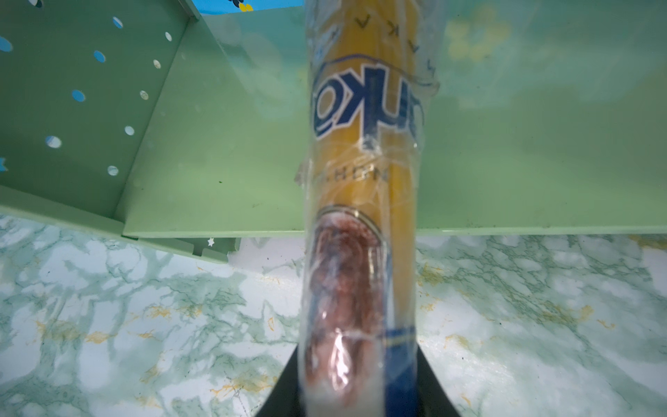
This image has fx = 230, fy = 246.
distance from the point at (613, 68) to the brownish pack @ (360, 181)? No need to be exact.
=> 22 centimetres
So how far away from us is the point at (462, 286) in this picture? No need to be exact.
=> 23 centimetres
How much more distant from the viewpoint is the point at (160, 132) than the brownish pack @ (360, 181)? No need to be exact.
=> 12 centimetres
